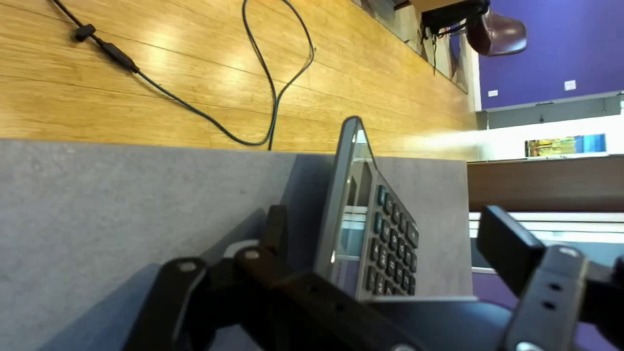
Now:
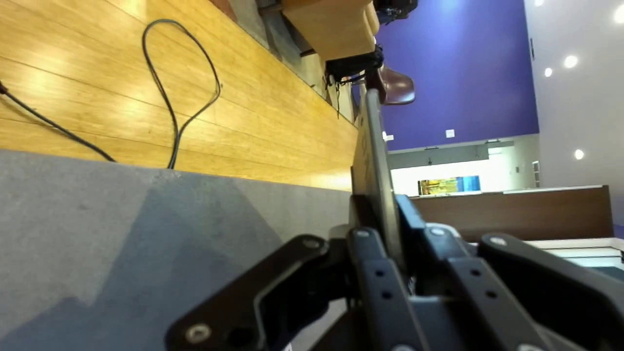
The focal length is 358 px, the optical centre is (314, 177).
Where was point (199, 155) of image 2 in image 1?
[295, 120]
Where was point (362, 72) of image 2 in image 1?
[464, 21]
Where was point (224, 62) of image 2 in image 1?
[317, 25]
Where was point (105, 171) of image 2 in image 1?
[256, 160]
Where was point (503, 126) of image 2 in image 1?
out of view
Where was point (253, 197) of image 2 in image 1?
hidden
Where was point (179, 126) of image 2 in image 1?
[277, 93]
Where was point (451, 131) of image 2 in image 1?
[572, 83]
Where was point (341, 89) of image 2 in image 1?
[439, 43]
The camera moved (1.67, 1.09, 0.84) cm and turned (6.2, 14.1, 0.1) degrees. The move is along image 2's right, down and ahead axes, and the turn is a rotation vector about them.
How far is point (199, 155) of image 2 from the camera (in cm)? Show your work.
Match in image 1: (295, 120)
Lens distortion: small
Corrected for the turn = (295, 120) rotated by (-6.2, -14.1, -0.1) degrees = (204, 158)
Disparity in x = 204 - 199 = 5 px, too small to triangulate
Estimated depth ~ 127.4 cm
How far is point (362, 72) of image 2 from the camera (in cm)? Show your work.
Match in image 1: (464, 21)
Lens distortion: small
Corrected for the turn = (464, 21) rotated by (-6.2, -14.1, -0.1) degrees = (364, 74)
Disparity in x = 364 - 362 = 2 px, too small to triangulate
Estimated depth ~ 293.8 cm
